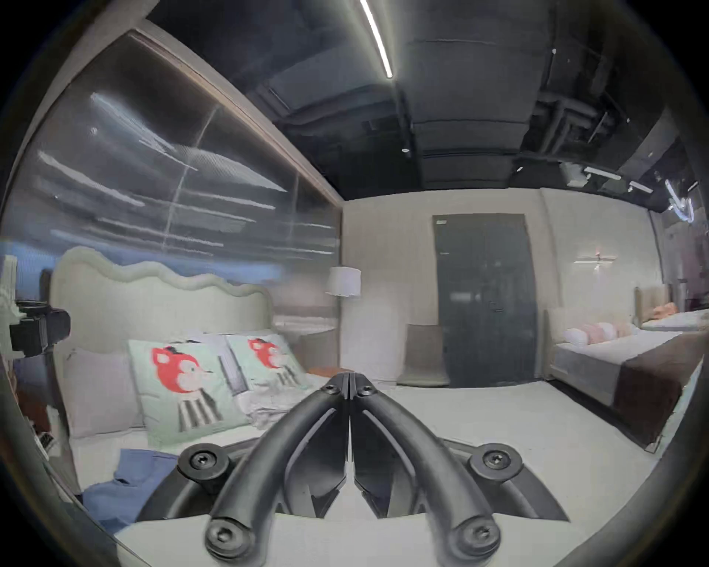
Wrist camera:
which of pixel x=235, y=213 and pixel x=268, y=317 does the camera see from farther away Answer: My answer is pixel x=268, y=317.
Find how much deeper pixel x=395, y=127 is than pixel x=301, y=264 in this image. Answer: 0.35 m.
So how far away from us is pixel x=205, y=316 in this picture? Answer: 1.02 m, roughly.
